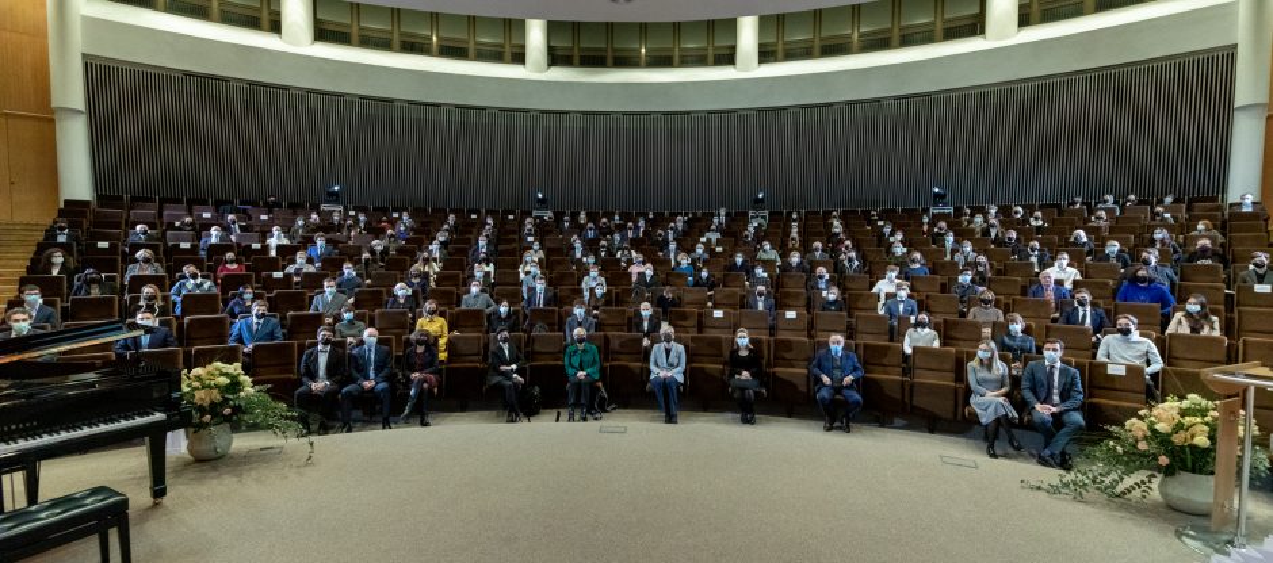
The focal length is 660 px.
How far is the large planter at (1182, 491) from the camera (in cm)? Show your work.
Endpoints: (1158, 493), (1214, 493)
True size ≈ 31.3 cm
Size in pixels = 1214 - 1158 = 56 px
Distance from the camera = focal length * true size / size in pixels = 660 * 31.3 / 56 = 368.9 cm
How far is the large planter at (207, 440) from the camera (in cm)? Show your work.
Endpoints: (186, 442), (233, 442)
True size ≈ 31.5 cm
Size in pixels = 233 - 186 = 47 px
Distance from the camera = focal length * true size / size in pixels = 660 * 31.5 / 47 = 442.3 cm
